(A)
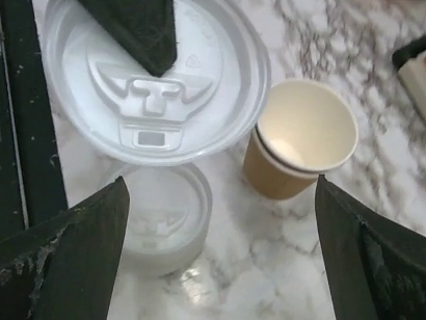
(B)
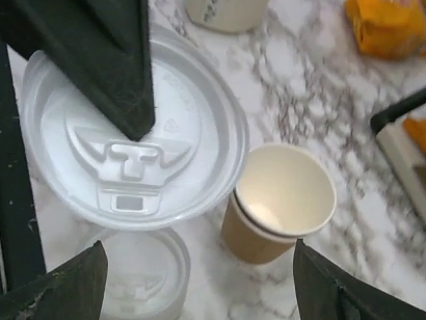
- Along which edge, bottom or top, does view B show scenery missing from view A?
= top
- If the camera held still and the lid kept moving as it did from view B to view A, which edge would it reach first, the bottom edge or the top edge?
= the top edge
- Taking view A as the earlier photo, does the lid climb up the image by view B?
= no
